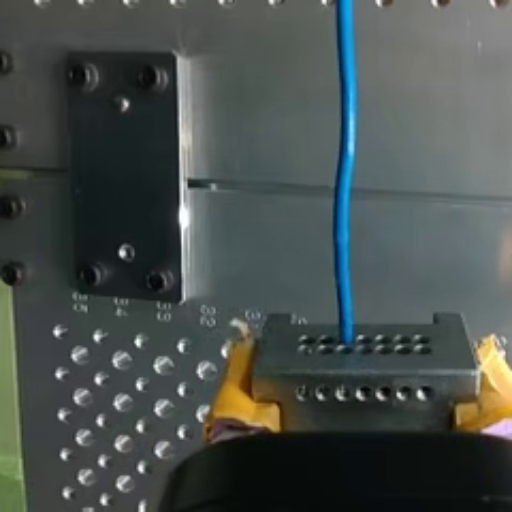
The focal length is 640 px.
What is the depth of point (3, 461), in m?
0.309
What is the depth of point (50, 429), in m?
0.299
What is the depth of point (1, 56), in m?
0.263
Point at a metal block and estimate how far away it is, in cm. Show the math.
Pixel: (124, 105)
Endpoints: (123, 54), (133, 297)
Apparent size = √((133 − 123)² + (297 − 54)²) = 243 px
Physical size ≈ 9.7 cm
Depth = focal length × physical size ÷ apparent size = 640 × 9.7 ÷ 243 = 25.5 cm
